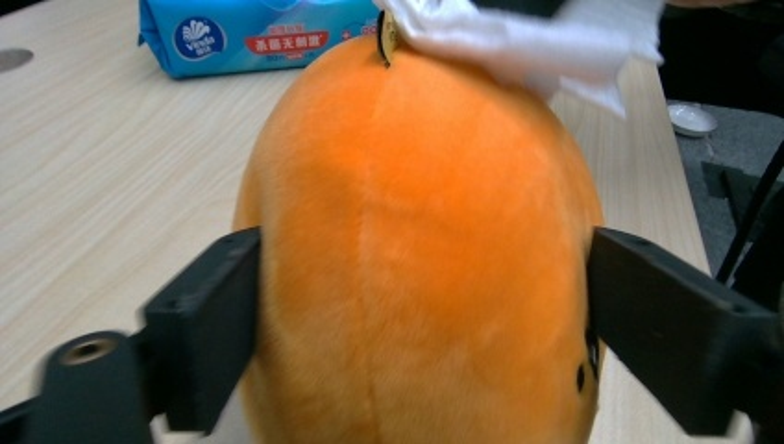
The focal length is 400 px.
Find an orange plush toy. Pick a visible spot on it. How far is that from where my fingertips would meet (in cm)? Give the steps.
Where the fingertips would meet: at (428, 245), depth: about 11.2 cm
Orange plush toy: at (416, 195), depth: about 7.0 cm
Ahead = object depth - fingertip depth = 7.0 - 11.2 = -4.2 cm
Right of the fingertips: about -0.6 cm
Down from the fingertips: about -1.1 cm
Distance = sqrt(ahead^2 + right^2 + down^2) = sqrt((-4.2)^2 + (-0.6)^2 + (-1.1)^2) = 4.4 cm
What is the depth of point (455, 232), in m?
0.07
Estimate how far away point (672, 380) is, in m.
0.07
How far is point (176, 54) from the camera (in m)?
0.28
